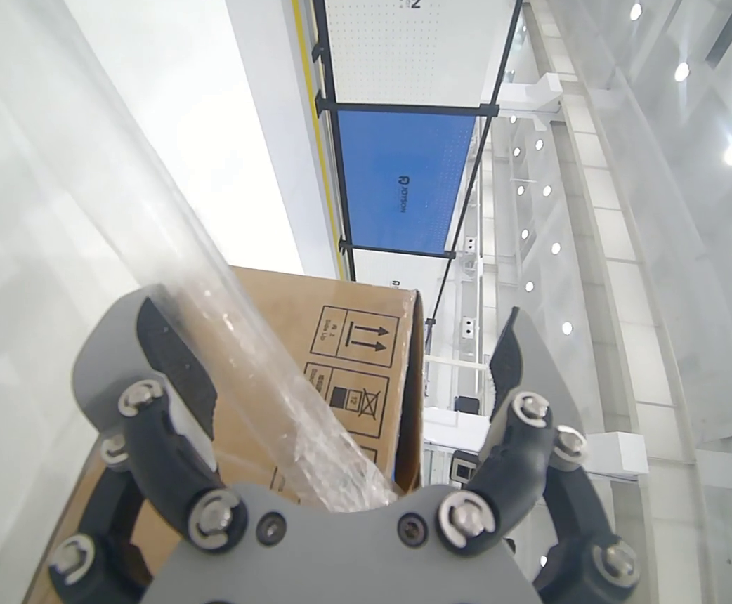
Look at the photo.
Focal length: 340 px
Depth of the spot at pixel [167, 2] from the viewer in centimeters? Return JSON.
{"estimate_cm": 17.0}
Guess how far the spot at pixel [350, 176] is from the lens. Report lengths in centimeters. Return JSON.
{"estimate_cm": 278.7}
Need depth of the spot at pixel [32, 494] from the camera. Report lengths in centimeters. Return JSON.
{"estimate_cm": 14.1}
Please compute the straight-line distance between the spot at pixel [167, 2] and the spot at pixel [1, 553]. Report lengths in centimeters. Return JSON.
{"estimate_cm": 29.2}
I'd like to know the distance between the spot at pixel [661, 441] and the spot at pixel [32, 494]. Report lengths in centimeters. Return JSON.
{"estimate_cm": 792.6}
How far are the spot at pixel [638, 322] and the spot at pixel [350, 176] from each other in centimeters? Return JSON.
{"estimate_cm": 617.4}
